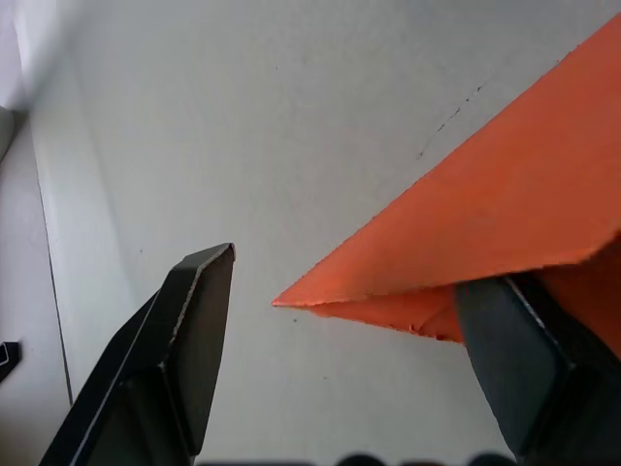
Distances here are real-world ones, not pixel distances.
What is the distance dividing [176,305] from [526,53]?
125mm

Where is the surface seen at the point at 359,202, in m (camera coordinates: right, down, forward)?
(0.017, -0.010, 0.135)

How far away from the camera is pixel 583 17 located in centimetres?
11.3

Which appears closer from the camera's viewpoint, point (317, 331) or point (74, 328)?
point (317, 331)

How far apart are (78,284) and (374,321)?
175 mm

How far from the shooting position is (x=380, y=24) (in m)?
0.154

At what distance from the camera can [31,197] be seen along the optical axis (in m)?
0.280

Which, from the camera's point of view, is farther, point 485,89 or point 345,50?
point 345,50

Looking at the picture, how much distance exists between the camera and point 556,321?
0.063m

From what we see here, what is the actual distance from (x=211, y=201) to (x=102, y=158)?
0.111 meters

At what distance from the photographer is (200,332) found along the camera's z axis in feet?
0.233

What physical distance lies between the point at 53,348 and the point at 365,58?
21.6cm

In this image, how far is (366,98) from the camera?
148 mm

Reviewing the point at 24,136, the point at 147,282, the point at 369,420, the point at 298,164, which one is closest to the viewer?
the point at 369,420

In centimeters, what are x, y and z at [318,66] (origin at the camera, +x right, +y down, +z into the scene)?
(0.4, -7.2, 16.5)

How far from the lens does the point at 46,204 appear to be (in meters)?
0.262

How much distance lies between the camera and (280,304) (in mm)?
135

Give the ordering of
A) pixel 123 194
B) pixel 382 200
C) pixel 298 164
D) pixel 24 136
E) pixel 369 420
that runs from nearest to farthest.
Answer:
pixel 369 420 < pixel 382 200 < pixel 298 164 < pixel 123 194 < pixel 24 136

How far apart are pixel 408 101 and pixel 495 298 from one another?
8.9 cm

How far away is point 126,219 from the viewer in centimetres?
20.3

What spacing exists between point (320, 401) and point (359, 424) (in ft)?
0.047

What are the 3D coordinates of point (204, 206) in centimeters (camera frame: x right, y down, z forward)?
(-4.8, -1.2, 17.4)
